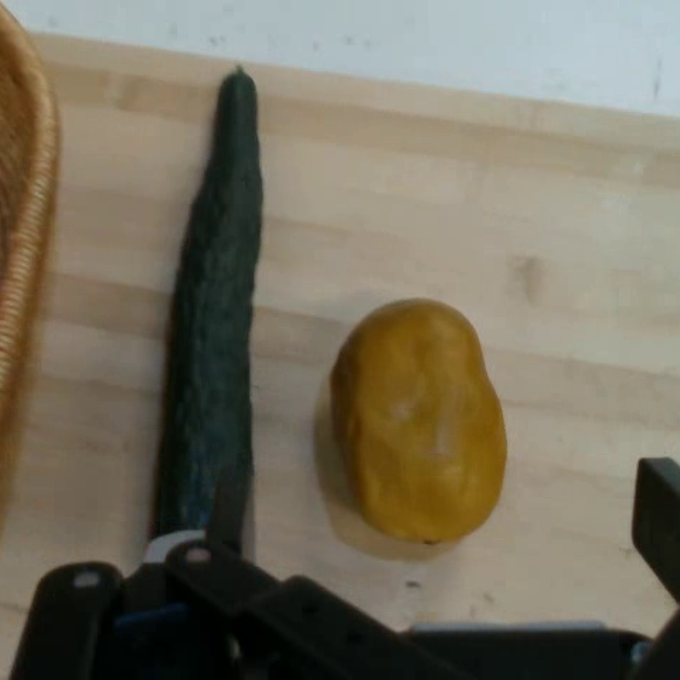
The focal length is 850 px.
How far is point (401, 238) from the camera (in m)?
0.39
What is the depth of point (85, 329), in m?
0.37
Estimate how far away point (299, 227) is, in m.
0.39
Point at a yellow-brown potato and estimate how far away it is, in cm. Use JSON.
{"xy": [418, 428], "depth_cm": 29.4}
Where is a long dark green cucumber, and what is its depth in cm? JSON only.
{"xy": [208, 369], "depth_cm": 32.7}
